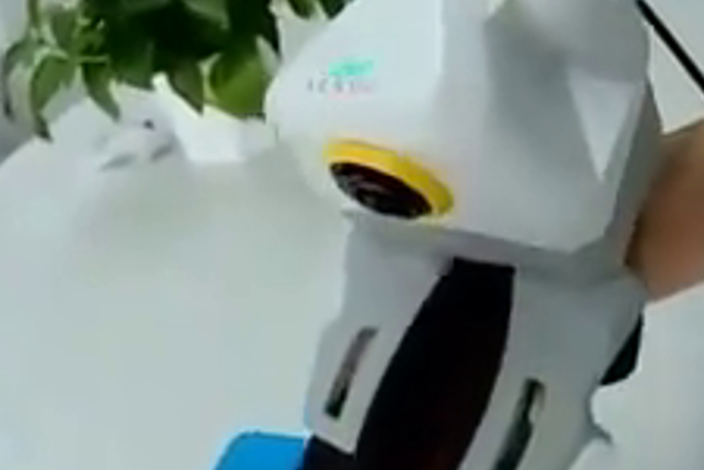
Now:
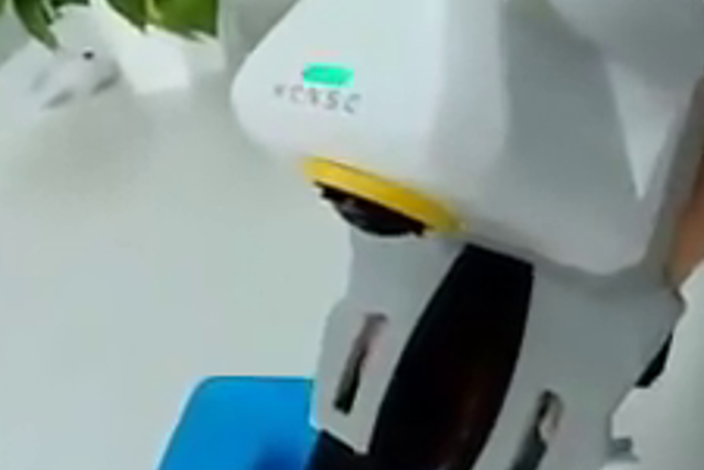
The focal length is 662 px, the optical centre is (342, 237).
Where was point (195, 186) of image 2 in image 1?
[239, 261]
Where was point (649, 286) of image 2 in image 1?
moved
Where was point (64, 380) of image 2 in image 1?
[114, 427]
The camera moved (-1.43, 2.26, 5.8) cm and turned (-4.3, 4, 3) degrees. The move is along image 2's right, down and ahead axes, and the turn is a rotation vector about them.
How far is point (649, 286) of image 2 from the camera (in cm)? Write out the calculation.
Match in image 1: it moved, so can't triangulate
Depth by eye: about 12.2 cm
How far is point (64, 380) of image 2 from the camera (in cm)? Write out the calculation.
Match in image 1: (114, 427)
Lens distortion: too large to triangulate
Depth by eye: about 36.7 cm
